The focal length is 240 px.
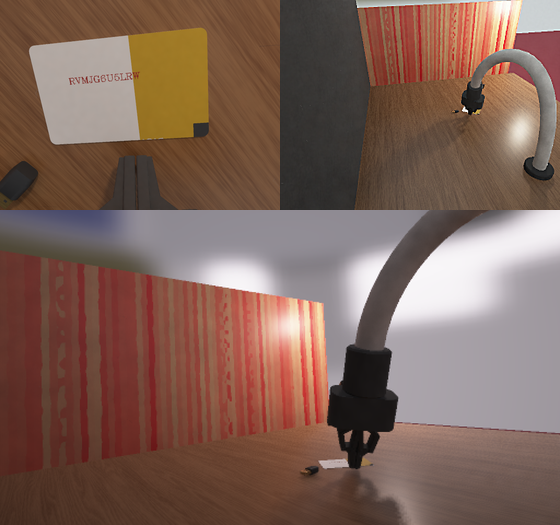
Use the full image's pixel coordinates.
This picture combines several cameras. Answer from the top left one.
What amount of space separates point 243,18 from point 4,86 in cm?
12.2

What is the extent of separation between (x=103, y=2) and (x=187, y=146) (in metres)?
0.083

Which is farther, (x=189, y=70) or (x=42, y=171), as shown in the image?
(x=42, y=171)

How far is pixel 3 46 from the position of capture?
0.119m

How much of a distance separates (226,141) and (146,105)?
0.046m

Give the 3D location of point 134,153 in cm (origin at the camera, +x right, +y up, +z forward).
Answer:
(-0.3, -2.7, 13.1)

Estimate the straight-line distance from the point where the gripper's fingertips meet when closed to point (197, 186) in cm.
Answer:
3.8

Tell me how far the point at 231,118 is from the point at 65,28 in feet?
0.303

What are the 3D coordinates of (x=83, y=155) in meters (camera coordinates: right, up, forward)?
(-0.032, -0.028, 0.134)

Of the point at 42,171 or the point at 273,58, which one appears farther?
the point at 42,171

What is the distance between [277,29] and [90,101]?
94 millimetres

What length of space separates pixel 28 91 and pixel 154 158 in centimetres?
7.6

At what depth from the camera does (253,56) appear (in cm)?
11.0

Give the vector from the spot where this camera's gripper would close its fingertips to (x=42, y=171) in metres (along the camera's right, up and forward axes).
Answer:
(-0.056, -0.005, 0.014)

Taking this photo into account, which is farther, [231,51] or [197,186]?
[197,186]

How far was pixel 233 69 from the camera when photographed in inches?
4.42

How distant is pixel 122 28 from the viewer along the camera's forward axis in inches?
4.37

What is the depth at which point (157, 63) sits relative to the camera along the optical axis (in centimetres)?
11.4

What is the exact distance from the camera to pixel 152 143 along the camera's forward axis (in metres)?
0.128

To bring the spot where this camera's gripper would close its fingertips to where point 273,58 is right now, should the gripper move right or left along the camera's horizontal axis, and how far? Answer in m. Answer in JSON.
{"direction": "right", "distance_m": 0.063}

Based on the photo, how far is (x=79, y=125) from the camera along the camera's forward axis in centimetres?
12.8

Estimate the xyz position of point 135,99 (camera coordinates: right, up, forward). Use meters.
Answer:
(-0.002, 0.003, 0.120)

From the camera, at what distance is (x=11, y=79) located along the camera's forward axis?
12.4cm

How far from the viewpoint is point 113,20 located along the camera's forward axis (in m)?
0.110
